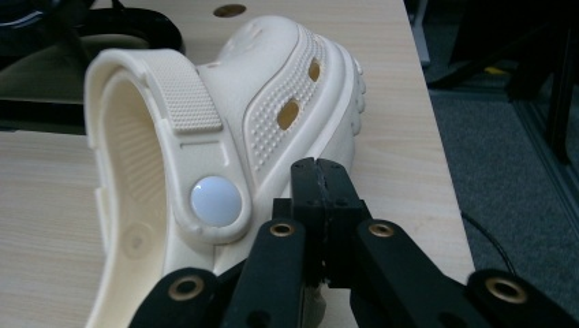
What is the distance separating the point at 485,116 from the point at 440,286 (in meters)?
1.321

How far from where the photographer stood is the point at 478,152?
1026 mm

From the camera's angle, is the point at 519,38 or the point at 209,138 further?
the point at 519,38

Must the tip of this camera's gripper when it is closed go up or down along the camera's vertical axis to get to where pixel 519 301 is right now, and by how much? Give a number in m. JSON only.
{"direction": "down", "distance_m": 0.019}

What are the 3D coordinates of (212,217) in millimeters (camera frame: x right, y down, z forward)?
(-24, 17, 93)

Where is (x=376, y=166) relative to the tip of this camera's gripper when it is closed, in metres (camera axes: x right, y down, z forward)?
(0.058, -0.005, 0.114)

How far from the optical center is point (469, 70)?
1.190m

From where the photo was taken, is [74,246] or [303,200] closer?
[303,200]

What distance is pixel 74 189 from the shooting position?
23.0cm

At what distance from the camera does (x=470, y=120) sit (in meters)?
1.131

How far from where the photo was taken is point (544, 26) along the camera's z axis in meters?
1.019

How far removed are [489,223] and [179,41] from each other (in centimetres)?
92.4

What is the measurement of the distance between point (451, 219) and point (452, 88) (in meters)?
1.279

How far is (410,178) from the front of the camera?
217 millimetres

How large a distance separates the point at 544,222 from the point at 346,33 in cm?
87.6

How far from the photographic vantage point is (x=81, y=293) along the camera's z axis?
0.579 ft

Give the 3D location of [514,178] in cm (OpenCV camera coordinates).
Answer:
(72.3, 4.7, 94.6)

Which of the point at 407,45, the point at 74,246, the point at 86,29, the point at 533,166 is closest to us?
the point at 74,246

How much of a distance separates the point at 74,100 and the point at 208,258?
30.8cm

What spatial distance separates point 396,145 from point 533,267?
0.806 meters

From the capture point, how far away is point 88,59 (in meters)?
0.224

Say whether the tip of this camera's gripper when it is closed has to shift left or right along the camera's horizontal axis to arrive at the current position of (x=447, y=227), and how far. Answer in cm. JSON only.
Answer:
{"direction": "right", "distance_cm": 9.3}

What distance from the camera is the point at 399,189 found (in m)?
0.211

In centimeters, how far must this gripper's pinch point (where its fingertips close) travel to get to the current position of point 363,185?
11.3

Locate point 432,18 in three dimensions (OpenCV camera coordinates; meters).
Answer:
(0.843, -0.855, 1.735)

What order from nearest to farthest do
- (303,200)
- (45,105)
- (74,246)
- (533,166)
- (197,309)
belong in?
1. (197,309)
2. (303,200)
3. (74,246)
4. (45,105)
5. (533,166)

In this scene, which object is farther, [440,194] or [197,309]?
[440,194]
